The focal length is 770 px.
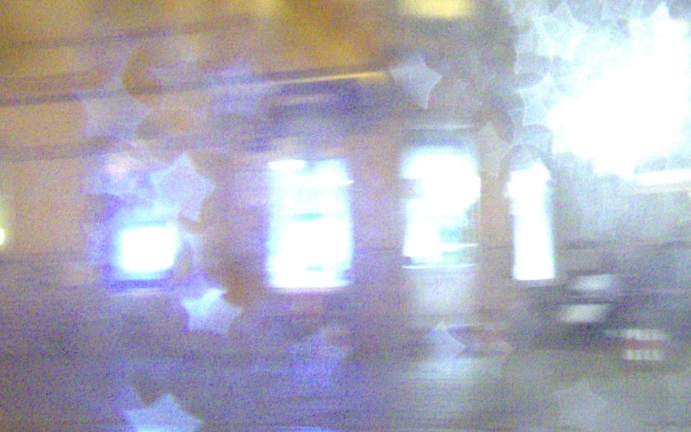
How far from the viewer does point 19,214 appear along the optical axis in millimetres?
15409

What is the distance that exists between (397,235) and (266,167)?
8.74 feet

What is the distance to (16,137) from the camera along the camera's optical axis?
15.4m

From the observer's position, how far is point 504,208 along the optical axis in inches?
502

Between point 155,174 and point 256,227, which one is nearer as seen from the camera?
point 256,227

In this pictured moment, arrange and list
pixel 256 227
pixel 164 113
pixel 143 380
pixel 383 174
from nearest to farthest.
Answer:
pixel 143 380, pixel 383 174, pixel 256 227, pixel 164 113

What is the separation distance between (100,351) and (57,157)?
3.51m

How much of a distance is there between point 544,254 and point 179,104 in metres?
7.12

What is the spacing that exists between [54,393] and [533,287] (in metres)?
7.84

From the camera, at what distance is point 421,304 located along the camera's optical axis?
1270 centimetres

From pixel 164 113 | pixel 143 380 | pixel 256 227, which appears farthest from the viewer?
pixel 164 113

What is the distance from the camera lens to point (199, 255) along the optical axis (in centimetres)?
1379

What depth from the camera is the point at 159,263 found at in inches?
555

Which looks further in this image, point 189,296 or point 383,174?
point 189,296

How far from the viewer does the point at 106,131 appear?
14.7 meters

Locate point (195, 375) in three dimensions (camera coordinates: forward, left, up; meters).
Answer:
(11.36, 2.08, -2.21)

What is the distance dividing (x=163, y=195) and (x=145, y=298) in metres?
1.87

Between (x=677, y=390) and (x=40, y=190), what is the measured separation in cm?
1192

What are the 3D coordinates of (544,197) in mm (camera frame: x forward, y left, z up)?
(14502, -3862, 357)

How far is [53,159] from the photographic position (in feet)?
49.6

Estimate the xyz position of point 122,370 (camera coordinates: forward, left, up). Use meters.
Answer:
(12.51, 3.35, -2.32)

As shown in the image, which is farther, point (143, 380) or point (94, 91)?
point (94, 91)

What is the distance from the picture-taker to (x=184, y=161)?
14027 millimetres
